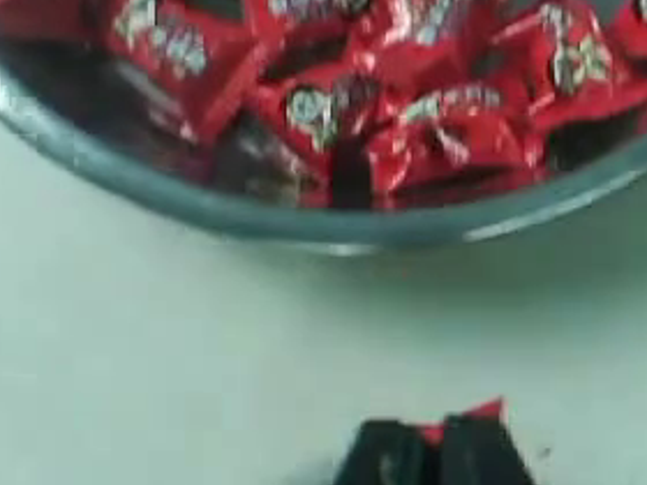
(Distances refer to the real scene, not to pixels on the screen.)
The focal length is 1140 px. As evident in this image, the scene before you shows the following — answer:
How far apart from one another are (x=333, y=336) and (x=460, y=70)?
70mm

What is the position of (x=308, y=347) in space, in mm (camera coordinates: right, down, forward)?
(-3, 25, 275)

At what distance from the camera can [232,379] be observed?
27.6cm

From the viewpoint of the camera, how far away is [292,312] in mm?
276

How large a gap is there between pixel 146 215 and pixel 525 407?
10.2 cm

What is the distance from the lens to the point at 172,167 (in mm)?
249

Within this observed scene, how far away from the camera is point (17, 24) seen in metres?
0.262

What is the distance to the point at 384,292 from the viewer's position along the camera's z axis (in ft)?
0.902

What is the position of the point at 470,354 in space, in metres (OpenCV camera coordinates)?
(0.035, 0.027, 0.271)

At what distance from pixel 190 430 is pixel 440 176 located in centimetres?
8.4

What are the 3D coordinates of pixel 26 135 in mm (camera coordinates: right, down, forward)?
(-62, -23, 247)

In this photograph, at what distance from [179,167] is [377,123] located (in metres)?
0.047

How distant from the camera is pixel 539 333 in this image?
0.887ft

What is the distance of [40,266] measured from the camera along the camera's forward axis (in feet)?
0.929

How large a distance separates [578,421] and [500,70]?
0.279 feet

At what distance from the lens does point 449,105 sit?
0.837 feet

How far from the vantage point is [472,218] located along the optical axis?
0.766 feet

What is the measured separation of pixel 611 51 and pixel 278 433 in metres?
0.118
